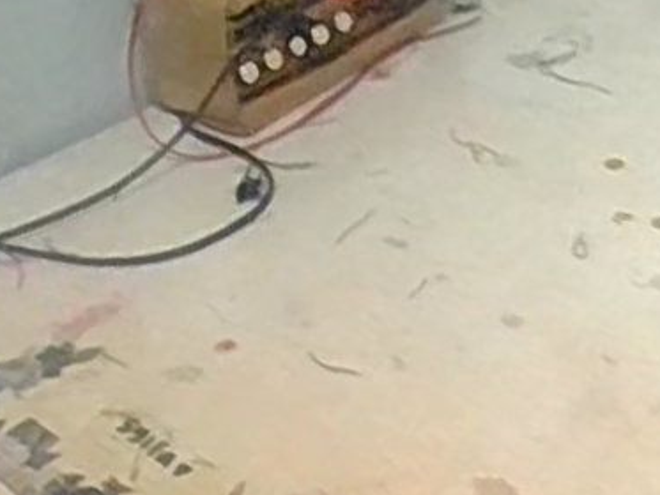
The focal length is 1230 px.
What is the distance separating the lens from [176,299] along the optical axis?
1.871ft

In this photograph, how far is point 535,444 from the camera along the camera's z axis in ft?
1.512

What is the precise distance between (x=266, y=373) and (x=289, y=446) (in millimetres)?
49

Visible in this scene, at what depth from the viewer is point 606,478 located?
44.1cm

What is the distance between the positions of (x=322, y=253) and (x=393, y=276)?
0.134 ft

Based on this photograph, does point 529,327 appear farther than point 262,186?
No

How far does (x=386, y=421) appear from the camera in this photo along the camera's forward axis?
0.484 meters

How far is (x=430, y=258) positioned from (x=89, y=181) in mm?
192

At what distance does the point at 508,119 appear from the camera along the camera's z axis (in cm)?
66.2

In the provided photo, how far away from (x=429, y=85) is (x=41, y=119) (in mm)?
216

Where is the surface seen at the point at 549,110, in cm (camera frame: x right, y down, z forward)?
(11.9, -7.4, 66.2)

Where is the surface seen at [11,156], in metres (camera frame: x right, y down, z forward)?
(-0.174, -0.049, 0.707)

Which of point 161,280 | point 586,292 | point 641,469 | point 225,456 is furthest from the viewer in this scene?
point 161,280

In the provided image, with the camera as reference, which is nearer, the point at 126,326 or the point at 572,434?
the point at 572,434

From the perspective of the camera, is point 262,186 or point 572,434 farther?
point 262,186

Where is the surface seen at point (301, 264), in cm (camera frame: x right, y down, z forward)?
(-1.3, 0.8, 57.9)

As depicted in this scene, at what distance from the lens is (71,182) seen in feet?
2.144

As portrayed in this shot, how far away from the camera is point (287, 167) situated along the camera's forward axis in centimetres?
65.1

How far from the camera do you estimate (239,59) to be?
67.3 centimetres

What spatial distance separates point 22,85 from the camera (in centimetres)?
69.1

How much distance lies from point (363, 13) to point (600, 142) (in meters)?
0.178

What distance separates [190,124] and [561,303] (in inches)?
9.47

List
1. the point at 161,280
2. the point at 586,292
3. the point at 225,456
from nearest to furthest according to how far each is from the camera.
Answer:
the point at 225,456
the point at 586,292
the point at 161,280
